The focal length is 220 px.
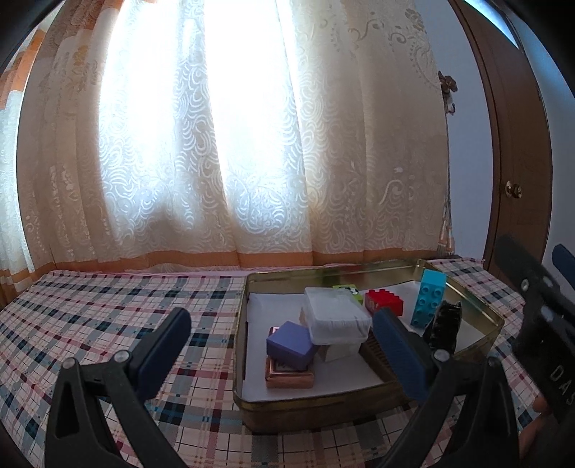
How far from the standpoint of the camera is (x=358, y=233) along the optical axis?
1.332 feet

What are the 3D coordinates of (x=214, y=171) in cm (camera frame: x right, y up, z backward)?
(-11.3, 12.7, -34.5)

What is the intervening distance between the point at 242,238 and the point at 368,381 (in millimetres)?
318

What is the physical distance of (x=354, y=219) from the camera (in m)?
0.394

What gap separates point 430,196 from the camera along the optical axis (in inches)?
14.89

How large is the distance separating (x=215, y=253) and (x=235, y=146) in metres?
0.201

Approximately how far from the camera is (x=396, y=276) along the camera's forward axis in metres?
0.311

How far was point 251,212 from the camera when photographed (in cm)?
38.1

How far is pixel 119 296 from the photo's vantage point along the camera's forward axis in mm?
313

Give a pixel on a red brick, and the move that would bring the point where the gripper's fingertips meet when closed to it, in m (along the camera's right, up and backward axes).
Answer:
(383,300), offset (0.121, -0.029, -0.102)

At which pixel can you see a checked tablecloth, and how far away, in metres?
[107,309], 0.272 metres

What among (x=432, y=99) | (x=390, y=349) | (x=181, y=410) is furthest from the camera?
(x=432, y=99)

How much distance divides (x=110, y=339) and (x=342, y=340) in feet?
0.954

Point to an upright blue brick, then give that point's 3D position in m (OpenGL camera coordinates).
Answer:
[429, 296], at (0.170, -0.058, -0.205)

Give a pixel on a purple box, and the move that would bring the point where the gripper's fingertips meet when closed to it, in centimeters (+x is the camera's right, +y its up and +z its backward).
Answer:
[289, 344], offset (0.7, -4.9, -4.4)

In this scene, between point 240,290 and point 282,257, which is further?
point 282,257

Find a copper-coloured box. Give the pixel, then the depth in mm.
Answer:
(287, 374), 164 mm

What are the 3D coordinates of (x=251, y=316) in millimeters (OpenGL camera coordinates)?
(-37, -89, -267)

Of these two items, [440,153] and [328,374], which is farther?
[440,153]

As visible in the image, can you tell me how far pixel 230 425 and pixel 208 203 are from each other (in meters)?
0.332

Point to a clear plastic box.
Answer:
(336, 318)

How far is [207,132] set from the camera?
12.46 inches

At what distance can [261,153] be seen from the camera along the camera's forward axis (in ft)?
1.110
